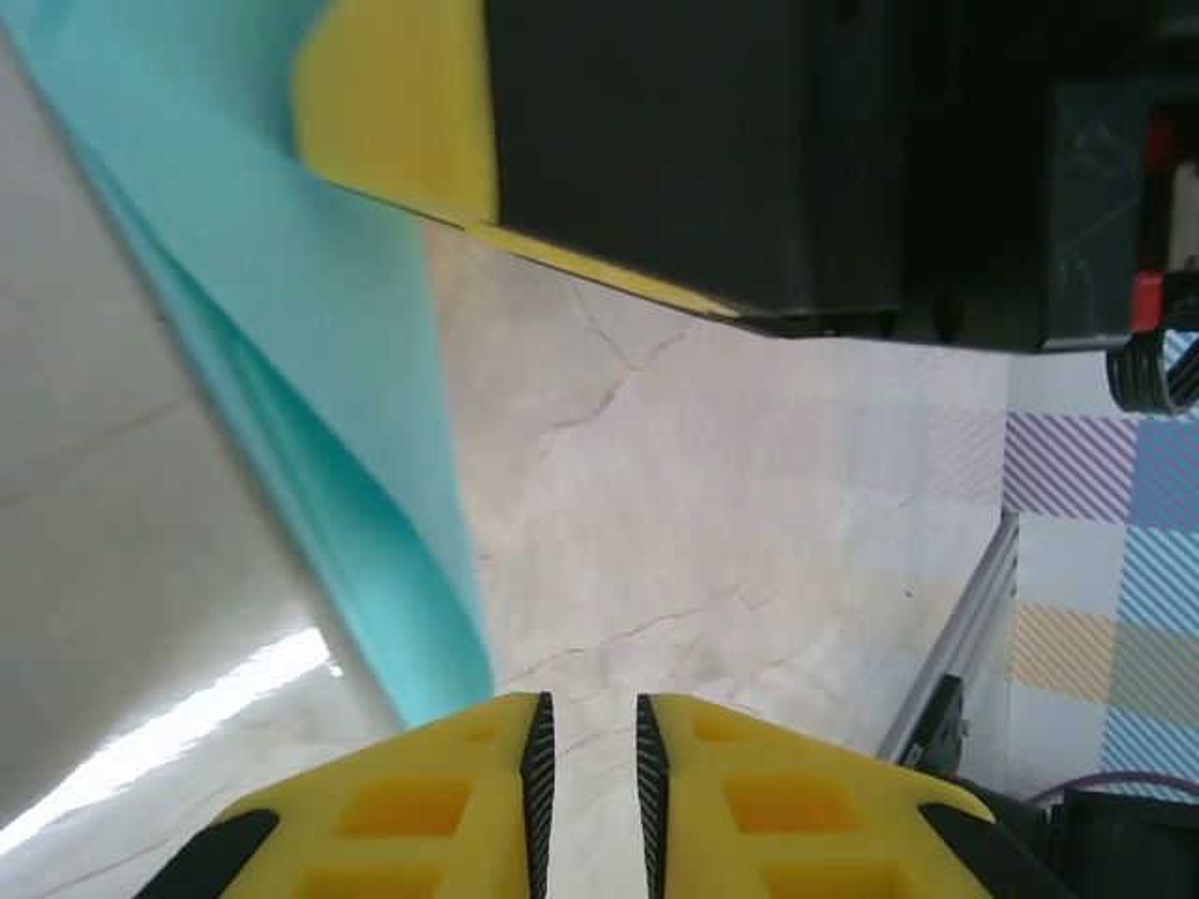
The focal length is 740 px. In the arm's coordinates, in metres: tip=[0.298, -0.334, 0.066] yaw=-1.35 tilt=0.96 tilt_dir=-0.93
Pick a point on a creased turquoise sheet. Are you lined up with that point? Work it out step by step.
Creased turquoise sheet: at (289, 280)
Going straight down, the gripper lands at: (367, 645)
Gap right in the image ≈ -0.011 m
Gap up in the image ≈ 0.059 m
Image right, in the arm's axes = (cos(yaw), sin(yaw)) = (cos(-1.35), sin(-1.35)) = (0.219, -0.976)
Image up, in the arm's axes = (-sin(yaw), cos(yaw)) = (0.976, 0.219)
Move = gap right × image right + gap up × image up = -0.011 × (0.219, -0.976) + 0.059 × (0.976, 0.219) = (0.055, 0.024) m
New position = tip + move = (0.298, -0.334) + (0.055, 0.024) = (0.353, -0.310) m
Length of the move = √(0.055² + 0.024²) = 0.060 m
Lined up (within 0.02 m)? 0.060 ≥ 0.02, so no
